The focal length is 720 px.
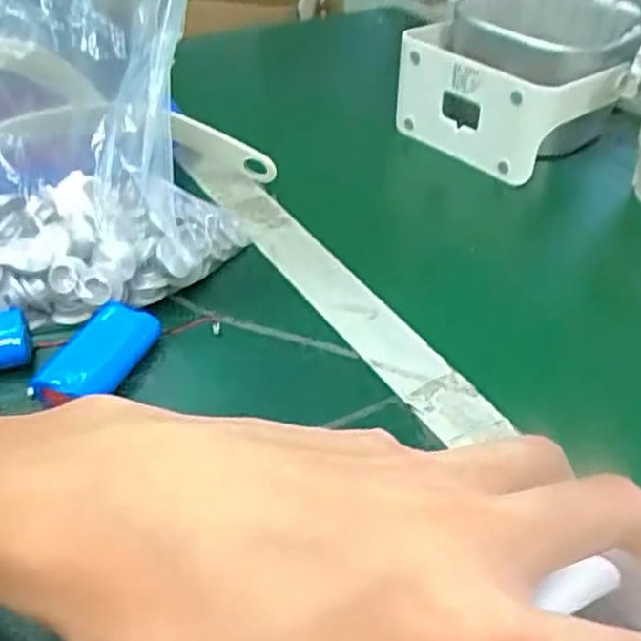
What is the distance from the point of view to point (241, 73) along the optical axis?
893mm

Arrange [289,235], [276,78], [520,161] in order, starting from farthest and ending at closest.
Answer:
[276,78] > [520,161] > [289,235]

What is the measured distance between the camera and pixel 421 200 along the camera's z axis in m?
0.660

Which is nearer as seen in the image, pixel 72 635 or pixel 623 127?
pixel 72 635

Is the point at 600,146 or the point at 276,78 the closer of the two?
the point at 600,146

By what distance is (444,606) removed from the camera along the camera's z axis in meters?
0.142

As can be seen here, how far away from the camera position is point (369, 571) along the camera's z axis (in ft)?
0.472

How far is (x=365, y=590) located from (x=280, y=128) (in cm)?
95.9

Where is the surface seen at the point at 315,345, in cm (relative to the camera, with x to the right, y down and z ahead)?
(-0.3, 1.4, 41.1)

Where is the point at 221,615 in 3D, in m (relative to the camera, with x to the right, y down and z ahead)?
(-0.019, 0.057, 0.140)

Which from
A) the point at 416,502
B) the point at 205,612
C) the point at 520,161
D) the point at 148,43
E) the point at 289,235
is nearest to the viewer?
the point at 205,612

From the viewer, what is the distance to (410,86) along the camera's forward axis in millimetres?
598

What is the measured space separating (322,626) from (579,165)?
0.589 metres

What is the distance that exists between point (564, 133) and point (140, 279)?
1.291 feet

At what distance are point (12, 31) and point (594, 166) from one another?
495 mm

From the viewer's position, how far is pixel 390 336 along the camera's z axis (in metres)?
0.415

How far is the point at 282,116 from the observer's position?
40.25 inches

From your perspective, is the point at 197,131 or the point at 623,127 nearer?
the point at 197,131

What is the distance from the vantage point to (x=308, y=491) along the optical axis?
16.0 centimetres

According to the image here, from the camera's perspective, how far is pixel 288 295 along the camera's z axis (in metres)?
0.436

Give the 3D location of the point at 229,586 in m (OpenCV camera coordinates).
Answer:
(-0.018, 0.052, 0.143)

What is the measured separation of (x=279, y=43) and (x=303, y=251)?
0.490 meters
